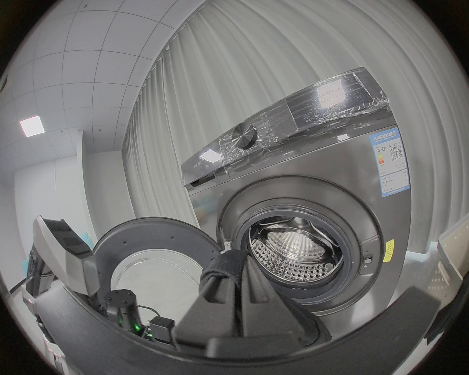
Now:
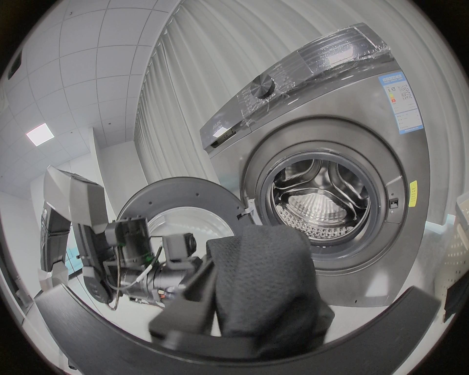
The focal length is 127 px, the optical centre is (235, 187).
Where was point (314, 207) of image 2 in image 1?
[293, 243]
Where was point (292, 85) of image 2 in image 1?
[274, 139]
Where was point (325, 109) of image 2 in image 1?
[306, 168]
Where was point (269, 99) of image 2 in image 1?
[249, 151]
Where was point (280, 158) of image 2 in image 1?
[257, 210]
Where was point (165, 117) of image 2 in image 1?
[154, 135]
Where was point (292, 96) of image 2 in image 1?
[273, 151]
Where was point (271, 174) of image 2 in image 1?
[247, 223]
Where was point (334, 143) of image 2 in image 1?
[311, 203]
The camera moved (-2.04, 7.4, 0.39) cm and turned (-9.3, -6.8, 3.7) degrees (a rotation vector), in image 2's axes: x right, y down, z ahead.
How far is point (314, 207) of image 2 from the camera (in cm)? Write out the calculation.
Same point in image 1: (293, 243)
Lens distortion: too large to triangulate
Depth ≈ 55.4 cm
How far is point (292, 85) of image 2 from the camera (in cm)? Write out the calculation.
Same point in image 1: (274, 139)
Lens distortion: too large to triangulate
Depth ≈ 20.5 cm
